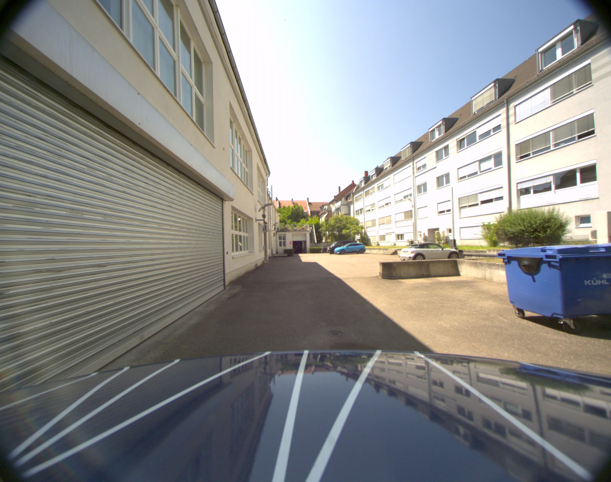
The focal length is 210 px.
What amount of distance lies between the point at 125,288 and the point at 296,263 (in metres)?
15.8

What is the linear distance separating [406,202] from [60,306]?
33.7 metres

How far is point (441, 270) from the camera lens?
27.4ft

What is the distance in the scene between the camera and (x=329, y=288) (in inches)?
301

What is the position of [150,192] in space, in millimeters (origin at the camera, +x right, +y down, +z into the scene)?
(-2768, -911, 3810)

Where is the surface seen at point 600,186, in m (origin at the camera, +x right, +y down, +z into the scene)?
(17.34, -3.35, 12.65)

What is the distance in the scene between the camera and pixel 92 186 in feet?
8.83

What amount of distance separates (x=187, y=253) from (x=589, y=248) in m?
17.3

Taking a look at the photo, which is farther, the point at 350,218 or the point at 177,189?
the point at 350,218

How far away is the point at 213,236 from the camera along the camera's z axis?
6.82m

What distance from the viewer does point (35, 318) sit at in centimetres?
207

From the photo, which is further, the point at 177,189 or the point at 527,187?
the point at 527,187

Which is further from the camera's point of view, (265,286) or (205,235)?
(265,286)

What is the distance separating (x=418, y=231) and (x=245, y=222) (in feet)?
79.6

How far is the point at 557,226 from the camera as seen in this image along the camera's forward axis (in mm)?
11660

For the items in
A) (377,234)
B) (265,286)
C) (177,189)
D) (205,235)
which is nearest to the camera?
(177,189)

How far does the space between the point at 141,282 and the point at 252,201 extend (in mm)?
10173

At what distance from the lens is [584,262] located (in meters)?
3.09

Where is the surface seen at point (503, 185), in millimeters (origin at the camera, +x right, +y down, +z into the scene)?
(16441, -4874, 17931)

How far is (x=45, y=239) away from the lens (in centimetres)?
220

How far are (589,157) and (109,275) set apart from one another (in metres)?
23.1

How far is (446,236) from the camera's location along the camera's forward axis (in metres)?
23.5

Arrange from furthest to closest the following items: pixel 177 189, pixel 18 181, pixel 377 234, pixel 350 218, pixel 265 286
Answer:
pixel 350 218 > pixel 377 234 > pixel 265 286 > pixel 177 189 > pixel 18 181
